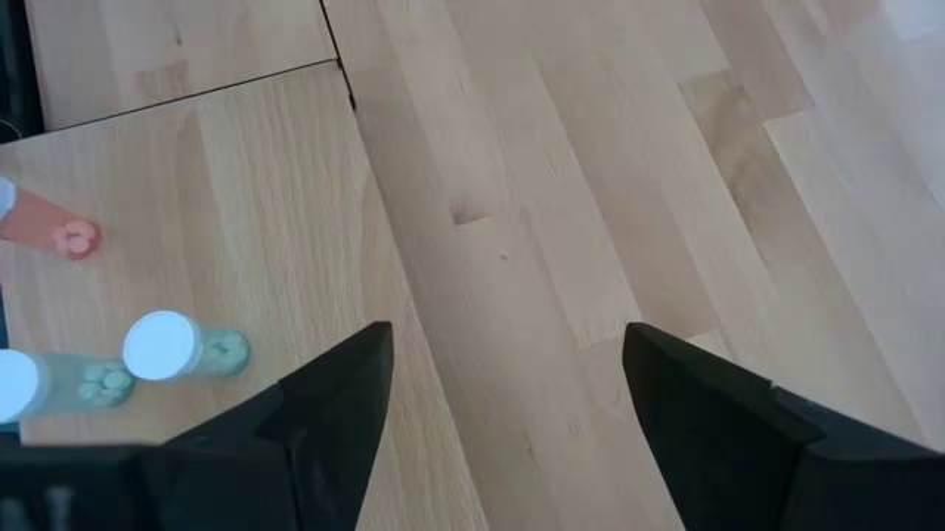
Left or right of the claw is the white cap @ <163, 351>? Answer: left
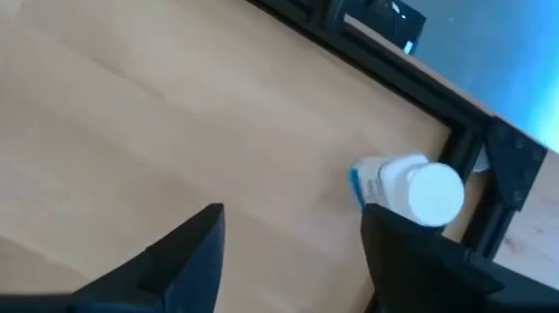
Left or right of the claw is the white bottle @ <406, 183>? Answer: right
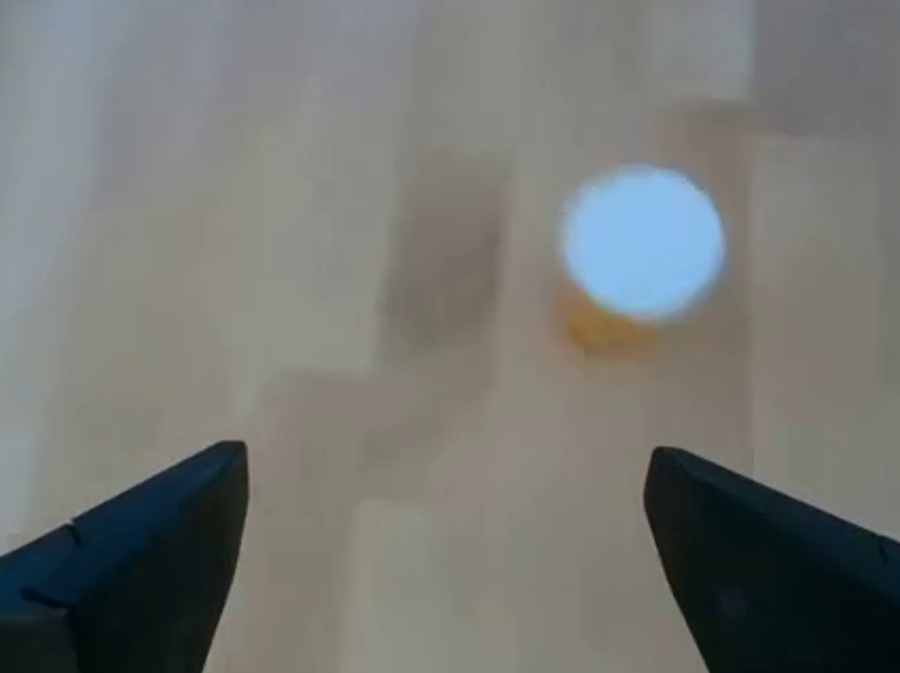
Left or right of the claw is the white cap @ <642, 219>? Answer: right
